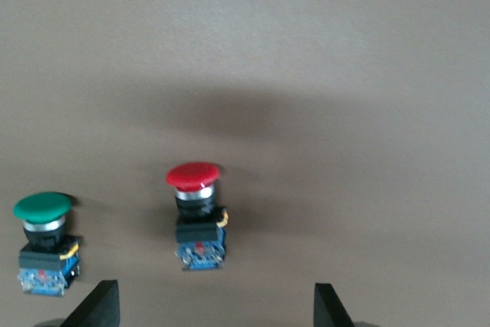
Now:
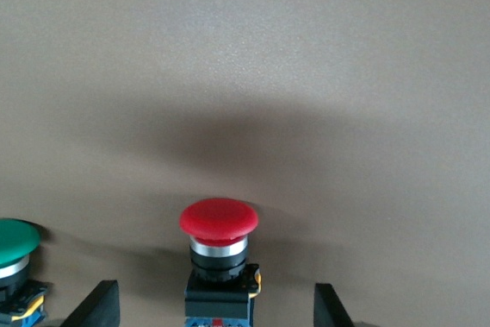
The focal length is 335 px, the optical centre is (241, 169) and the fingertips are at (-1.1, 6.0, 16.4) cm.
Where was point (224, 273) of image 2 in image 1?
[199, 211]
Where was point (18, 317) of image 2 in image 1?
[64, 257]
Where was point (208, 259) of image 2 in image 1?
[187, 202]
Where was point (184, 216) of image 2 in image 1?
[169, 174]
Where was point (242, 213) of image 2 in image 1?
[208, 168]
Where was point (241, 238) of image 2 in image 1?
[208, 185]
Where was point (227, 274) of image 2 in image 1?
[202, 212]
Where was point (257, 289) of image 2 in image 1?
[222, 220]
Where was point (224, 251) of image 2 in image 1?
[197, 195]
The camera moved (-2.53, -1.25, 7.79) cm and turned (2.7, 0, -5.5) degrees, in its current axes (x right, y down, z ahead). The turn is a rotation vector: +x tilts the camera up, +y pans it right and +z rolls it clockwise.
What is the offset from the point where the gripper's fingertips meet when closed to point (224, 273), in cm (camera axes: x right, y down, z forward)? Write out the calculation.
Match in image 1: (199, 211)
Lens distortion: small
Without the rotation = (199, 211) rotated by (-2.7, 0, 5.5) degrees = (194, 223)
Disparity in y = 223 - 273 = -50 px
Pixels from centre = 223 - 169 = 54 px
Depth = (focal length * move down - pixels from centre * move ahead) / disparity = (335 * (-1.25) - 54 * 7.79) / (-50) = (-418.75 - 420.66) / (-50) = -839.41 / (-50) = 16.8 cm
Right of the camera = (x - centre x) * depth / focal length = (224 - 241) * 16.8 / 335 = -0.9 cm
Down from the camera = (y - centre y) * depth / focal length = (273 - 169) * 16.8 / 335 = 5.2 cm
From the fingertips = (right, down, depth) - fingertips = (-0.9, 5.2, 16.8) - (-1.1, 6.0, 16.4) = (0.2, -0.8, 0.4) cm
Would closing now pinch that exact spot? maybe
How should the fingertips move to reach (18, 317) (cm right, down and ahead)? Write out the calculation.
Match in image 1: (64, 257)
Lens distortion: small
Without the rotation = (64, 257) rotated by (-2.7, 0, 5.5) degrees = (53, 256)
Disparity in y = 256 - 317 = -61 px
Pixels from centre = 256 - 169 = 87 px
Depth = (focal length * move down - pixels from centre * move ahead) / disparity = (335 * (-1.25) - 87 * 7.79) / (-61) = (-418.75 - 677.73) / (-61) = -1096.48 / (-61) = 18.0 cm
Right of the camera: about -12.2 cm
Down from the camera: about 8.1 cm
From the fingertips = (right, down, depth) - fingertips = (-12.2, 8.1, 18.0) - (-1.1, 6.0, 16.4) = (-11.1, 2.1, 1.6) cm
Would closing now pinch that exact spot? no
